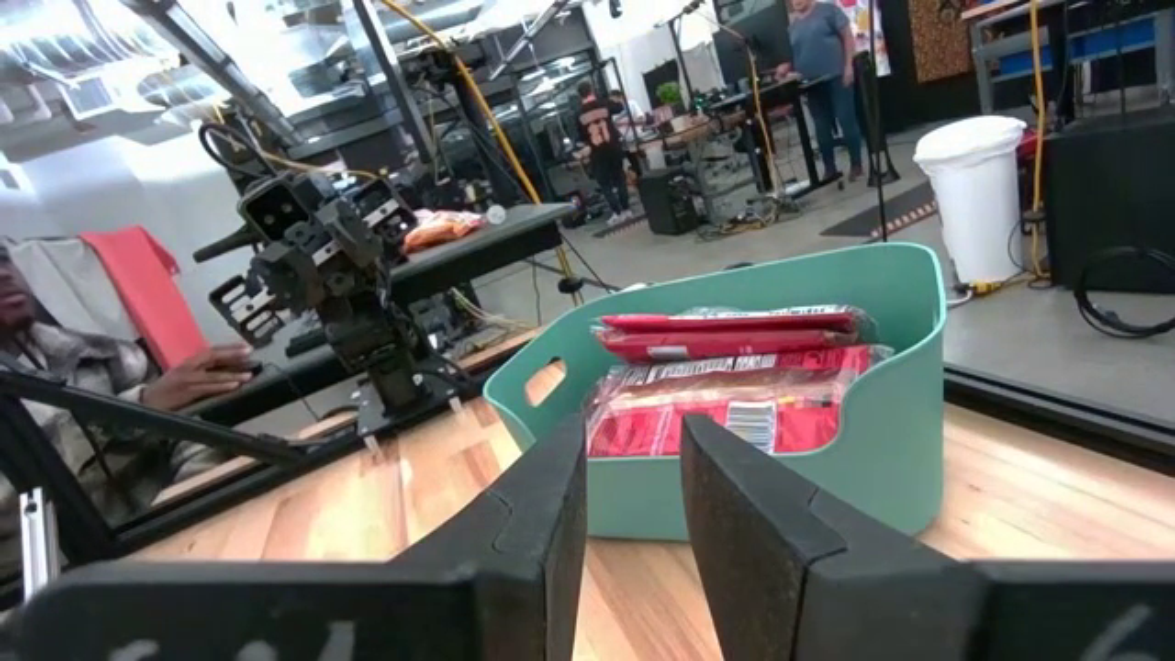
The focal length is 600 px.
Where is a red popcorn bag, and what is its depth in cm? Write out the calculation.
Pixel: (667, 346)
Edges: (602, 345), (828, 347)
Size in the image = √((828 − 602)² + (347 − 345)²) = 226 px
Real size ≈ 14.5 cm
Distance from the camera = focal length × real size / size in the image = 600 × 14.5 / 226 = 38.5 cm
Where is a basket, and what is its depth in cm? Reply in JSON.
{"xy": [878, 465], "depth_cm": 28.6}
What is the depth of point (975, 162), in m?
2.164
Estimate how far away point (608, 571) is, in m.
0.373
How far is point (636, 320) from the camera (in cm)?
40.0
